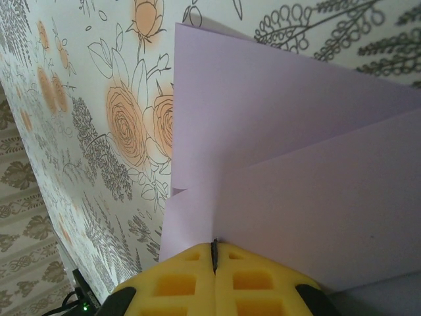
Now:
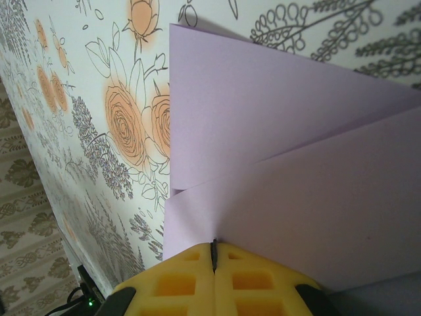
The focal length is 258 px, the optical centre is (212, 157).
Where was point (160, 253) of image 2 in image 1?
[158, 255]
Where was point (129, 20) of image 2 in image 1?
[133, 21]
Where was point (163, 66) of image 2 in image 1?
[166, 66]
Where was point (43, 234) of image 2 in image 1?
[38, 237]
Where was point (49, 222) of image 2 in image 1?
[44, 225]
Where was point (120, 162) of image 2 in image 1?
[119, 163]
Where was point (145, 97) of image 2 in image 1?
[147, 98]
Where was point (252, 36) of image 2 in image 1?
[256, 36]
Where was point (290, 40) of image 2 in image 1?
[294, 40]
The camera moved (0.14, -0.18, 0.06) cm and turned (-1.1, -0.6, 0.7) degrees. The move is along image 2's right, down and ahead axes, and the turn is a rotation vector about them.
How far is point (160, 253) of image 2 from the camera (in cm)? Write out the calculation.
Same point in image 1: (158, 255)
Lens distortion: small
Corrected for the turn = (158, 255) rotated by (1.1, 0.6, -0.7) degrees = (162, 250)
Parallax in y = 250 - 253 = -3 px, too small to triangulate
Estimated depth ≈ 14.3 cm
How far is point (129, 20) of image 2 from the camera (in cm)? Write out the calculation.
Same point in image 1: (133, 21)
Lens distortion: small
Corrected for the turn = (133, 21) rotated by (1.1, 0.6, -0.7) degrees = (133, 16)
Parallax in x = 133 - 129 = 4 px, too small to triangulate
Estimated depth ≈ 8.9 cm
